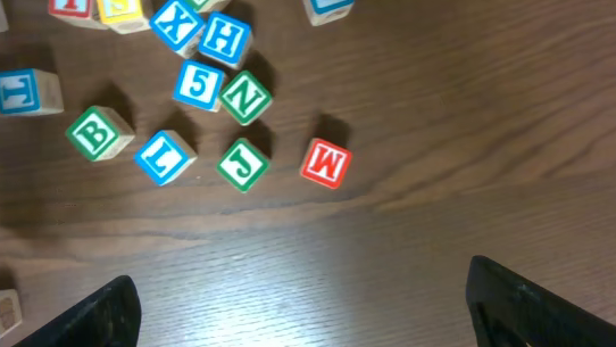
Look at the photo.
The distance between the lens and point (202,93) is 26 cm.
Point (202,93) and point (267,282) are 16 cm apart.
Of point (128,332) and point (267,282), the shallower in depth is point (128,332).
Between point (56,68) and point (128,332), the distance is 28 cm.
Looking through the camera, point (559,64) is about 31 cm away.
